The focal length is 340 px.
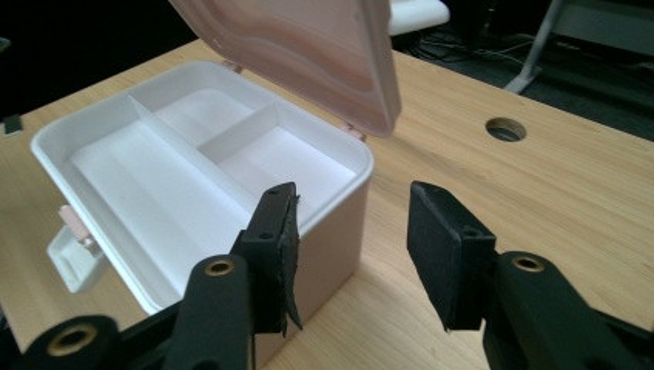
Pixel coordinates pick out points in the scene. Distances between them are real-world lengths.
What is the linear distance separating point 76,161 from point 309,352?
238 millimetres

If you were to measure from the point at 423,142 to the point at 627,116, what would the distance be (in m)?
1.54

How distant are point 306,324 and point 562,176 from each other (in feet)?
1.06

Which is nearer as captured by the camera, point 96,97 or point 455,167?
point 455,167

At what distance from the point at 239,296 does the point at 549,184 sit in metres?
0.41

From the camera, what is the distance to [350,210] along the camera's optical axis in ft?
0.72

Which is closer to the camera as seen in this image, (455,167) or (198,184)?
(198,184)

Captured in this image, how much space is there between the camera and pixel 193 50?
60.8 centimetres

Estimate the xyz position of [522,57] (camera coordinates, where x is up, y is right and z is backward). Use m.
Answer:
(0.656, 1.010, -1.719)

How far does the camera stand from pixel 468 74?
167.1 centimetres

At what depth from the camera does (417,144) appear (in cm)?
41.8

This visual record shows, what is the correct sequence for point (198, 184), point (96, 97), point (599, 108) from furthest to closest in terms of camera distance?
point (599, 108), point (96, 97), point (198, 184)

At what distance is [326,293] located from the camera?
0.28 metres

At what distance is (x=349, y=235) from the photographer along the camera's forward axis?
24.3 centimetres

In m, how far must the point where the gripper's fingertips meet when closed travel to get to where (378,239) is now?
0.23

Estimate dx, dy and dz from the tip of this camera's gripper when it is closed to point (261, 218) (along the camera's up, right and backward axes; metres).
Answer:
(-0.002, -0.025, 0.030)

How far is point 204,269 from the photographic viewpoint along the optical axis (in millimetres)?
67

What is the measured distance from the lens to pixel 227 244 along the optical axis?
21.0cm

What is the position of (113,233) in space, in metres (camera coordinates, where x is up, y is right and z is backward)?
(-0.032, -0.138, -0.215)

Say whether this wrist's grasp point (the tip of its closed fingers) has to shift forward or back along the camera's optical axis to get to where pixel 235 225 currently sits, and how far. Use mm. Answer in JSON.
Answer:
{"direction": "forward", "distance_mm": 105}

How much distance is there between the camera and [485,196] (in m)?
0.36

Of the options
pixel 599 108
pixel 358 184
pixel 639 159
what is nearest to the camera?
pixel 358 184

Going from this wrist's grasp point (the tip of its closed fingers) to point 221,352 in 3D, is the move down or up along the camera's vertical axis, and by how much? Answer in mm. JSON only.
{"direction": "down", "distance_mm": 18}

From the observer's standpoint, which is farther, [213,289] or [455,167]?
[455,167]

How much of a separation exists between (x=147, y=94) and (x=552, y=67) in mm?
1988

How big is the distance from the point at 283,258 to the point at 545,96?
1.83 meters

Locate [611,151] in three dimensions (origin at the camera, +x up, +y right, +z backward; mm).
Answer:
(39, 340, -397)
